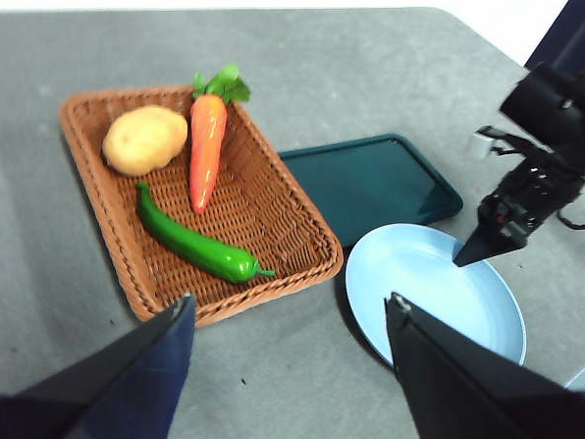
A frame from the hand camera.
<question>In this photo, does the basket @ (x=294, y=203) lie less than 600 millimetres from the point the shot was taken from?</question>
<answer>yes</answer>
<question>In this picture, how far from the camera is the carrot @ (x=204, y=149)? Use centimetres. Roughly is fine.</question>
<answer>48 centimetres</answer>
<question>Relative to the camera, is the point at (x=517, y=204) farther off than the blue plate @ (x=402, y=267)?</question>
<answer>no</answer>
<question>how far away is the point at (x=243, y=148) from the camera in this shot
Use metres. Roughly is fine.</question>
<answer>0.51 metres</answer>
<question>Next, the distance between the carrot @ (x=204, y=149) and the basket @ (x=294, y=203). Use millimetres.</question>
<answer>116 millimetres</answer>
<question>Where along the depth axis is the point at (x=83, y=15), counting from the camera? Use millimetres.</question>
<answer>671 millimetres</answer>
